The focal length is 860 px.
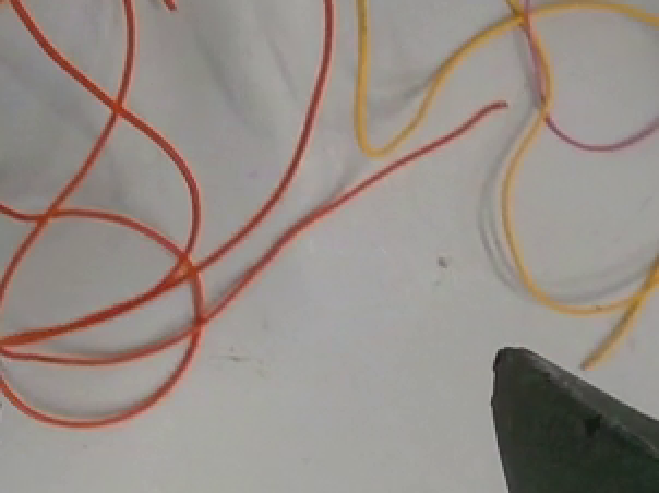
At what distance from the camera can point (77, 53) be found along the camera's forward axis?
0.213 meters

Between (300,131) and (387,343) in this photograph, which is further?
(387,343)

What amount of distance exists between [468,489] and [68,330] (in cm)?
14.5

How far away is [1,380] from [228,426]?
0.068 metres

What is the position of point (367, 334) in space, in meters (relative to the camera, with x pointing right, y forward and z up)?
(0.011, 0.262, -0.027)

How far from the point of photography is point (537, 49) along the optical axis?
0.855 ft

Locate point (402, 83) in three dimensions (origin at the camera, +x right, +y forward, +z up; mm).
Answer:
(20, 248, 46)

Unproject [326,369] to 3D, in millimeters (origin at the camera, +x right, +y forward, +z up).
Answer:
(-1, 259, -38)

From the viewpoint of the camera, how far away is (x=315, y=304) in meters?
0.253

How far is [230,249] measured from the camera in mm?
239

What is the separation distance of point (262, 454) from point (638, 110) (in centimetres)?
16.0

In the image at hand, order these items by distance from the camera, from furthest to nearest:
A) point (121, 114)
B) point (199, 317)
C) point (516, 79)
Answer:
point (516, 79)
point (199, 317)
point (121, 114)

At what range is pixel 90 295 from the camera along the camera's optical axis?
0.746 feet

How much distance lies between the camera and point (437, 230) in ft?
0.860

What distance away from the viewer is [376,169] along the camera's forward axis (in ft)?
0.822

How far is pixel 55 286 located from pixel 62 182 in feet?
0.093

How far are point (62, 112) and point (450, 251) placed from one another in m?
0.122

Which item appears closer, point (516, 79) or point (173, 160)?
point (173, 160)

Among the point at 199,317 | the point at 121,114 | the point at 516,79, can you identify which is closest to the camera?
the point at 121,114

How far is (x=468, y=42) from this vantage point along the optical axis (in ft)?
0.826

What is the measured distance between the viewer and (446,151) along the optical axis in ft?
0.845

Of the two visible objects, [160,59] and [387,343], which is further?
[387,343]

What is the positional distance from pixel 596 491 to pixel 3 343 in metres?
0.165
